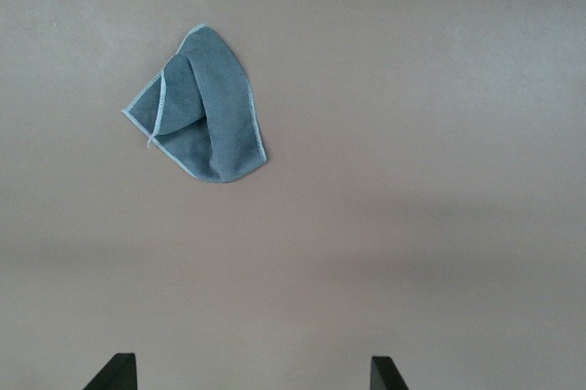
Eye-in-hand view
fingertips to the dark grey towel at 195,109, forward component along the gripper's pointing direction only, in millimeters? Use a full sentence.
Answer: Moving straight along its axis, the tool tip reaches the level of the dark grey towel at 195,109 after 378 mm.
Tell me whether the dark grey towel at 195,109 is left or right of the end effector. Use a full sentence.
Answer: To bring the tool in line with the dark grey towel at 195,109, nudge it left.
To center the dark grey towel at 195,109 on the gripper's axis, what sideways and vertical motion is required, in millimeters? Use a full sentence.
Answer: In the tool frame, pointing the fingers straight at the dark grey towel at 195,109 calls for a shift of 101 mm left and 160 mm up.
